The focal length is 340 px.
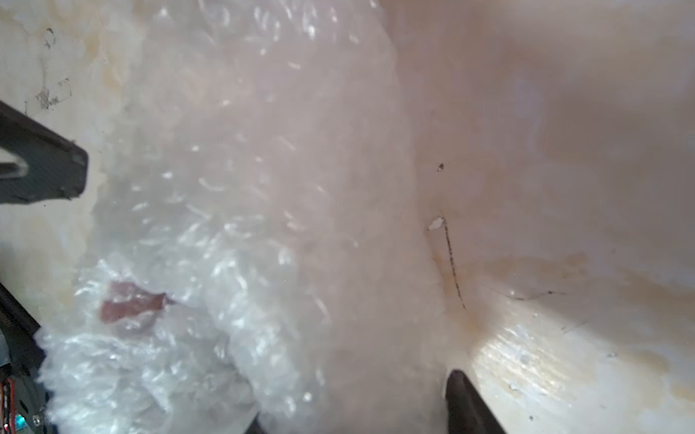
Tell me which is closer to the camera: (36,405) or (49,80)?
(49,80)

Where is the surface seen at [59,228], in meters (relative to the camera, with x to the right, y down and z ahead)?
(-0.219, 0.008, 0.282)

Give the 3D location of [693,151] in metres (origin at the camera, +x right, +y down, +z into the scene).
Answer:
(0.104, -0.018, 0.093)

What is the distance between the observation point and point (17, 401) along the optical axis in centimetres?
34.3

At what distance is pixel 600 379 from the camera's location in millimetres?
116

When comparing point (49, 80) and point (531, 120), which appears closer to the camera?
point (531, 120)

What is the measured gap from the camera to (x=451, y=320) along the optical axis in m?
0.14

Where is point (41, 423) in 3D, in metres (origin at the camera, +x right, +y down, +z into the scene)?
(-0.267, 0.169, 0.332)

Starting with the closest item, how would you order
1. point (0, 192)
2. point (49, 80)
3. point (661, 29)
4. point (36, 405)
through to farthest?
point (661, 29) < point (0, 192) < point (49, 80) < point (36, 405)

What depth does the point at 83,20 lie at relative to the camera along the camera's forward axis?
0.744ft

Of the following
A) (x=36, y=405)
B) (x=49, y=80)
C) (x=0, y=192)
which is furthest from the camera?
(x=36, y=405)

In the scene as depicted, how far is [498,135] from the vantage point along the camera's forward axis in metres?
0.12

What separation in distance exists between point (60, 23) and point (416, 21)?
0.25 metres

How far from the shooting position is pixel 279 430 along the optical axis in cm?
7.6

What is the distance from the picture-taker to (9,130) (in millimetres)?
107

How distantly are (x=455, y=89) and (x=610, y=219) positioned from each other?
6.7 centimetres

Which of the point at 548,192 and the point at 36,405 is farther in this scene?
the point at 36,405

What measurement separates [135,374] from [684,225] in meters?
0.17

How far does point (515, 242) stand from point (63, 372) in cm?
14.7

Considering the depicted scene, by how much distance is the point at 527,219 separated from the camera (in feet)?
0.39

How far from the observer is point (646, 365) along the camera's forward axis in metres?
0.11

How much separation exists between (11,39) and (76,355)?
0.29m
